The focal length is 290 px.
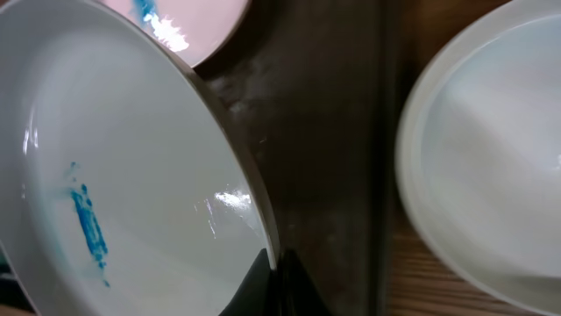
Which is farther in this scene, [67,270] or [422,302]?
[422,302]

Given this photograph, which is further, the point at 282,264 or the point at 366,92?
the point at 366,92

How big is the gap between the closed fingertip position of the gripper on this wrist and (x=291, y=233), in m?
0.137

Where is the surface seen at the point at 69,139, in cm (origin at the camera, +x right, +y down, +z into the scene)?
(-10.4, -0.9, 14.1)

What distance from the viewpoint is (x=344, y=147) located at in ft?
0.694

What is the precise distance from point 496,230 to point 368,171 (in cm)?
8.7

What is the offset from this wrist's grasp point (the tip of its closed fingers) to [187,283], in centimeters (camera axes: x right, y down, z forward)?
(-4.5, 2.9, 4.7)

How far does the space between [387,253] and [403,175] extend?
61 mm

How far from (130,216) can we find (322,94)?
0.151 m

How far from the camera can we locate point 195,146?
4.66 inches

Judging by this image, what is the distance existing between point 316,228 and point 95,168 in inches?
6.05

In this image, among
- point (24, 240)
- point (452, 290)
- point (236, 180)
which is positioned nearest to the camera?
point (236, 180)

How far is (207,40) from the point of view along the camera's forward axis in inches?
9.32

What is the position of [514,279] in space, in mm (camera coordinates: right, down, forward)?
(147, 76, 176)

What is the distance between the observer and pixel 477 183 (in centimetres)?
18.3

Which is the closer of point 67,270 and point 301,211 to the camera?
point 67,270

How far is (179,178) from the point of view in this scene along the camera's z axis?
0.415 ft

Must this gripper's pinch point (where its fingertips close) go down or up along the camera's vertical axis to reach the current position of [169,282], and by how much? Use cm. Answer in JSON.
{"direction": "down", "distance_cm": 2.9}

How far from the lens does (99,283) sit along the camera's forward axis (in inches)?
6.25

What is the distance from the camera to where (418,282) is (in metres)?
0.199

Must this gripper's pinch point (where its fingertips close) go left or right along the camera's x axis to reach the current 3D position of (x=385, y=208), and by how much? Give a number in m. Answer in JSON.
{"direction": "right", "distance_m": 0.077}

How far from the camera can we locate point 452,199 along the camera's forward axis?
0.187 metres

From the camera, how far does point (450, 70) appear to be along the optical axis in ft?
0.581

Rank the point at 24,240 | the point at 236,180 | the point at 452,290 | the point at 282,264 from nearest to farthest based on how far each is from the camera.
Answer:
the point at 282,264
the point at 236,180
the point at 24,240
the point at 452,290

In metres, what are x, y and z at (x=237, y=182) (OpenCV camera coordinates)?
(-0.017, 0.010, 0.117)

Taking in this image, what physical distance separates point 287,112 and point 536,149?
0.163 meters

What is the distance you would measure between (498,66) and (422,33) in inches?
1.96
